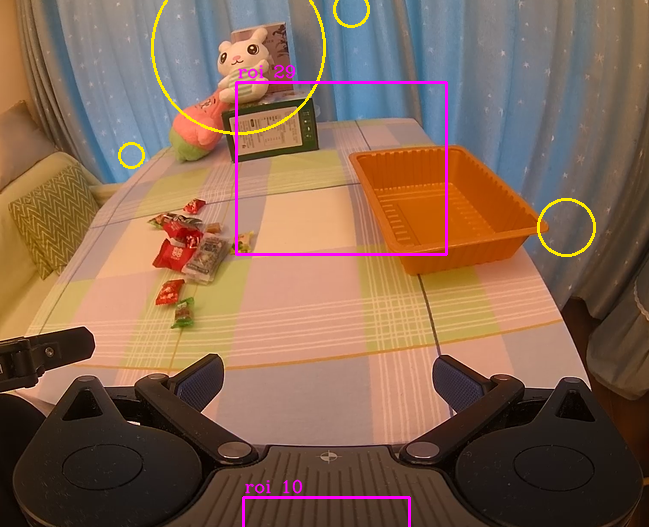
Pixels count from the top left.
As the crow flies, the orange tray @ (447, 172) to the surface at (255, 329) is 0.432 m.
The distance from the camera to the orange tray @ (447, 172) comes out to 0.546 m.
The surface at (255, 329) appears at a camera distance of 0.353 m.
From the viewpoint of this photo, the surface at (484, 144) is 0.871 m away.
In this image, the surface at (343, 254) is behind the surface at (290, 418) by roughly 0.165 m.
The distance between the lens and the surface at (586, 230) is 0.883 m.
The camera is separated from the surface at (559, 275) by 1.072 m.
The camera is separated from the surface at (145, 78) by 0.963 m.
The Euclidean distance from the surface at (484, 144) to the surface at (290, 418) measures 0.952 m.
